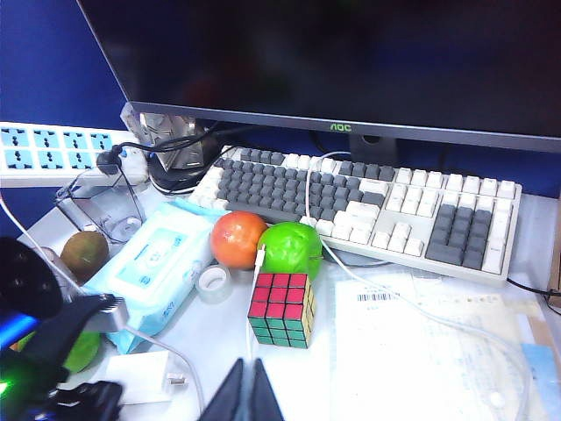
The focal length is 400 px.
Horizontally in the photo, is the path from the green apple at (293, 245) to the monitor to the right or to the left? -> right
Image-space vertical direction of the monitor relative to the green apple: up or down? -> up
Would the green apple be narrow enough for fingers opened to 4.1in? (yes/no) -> yes
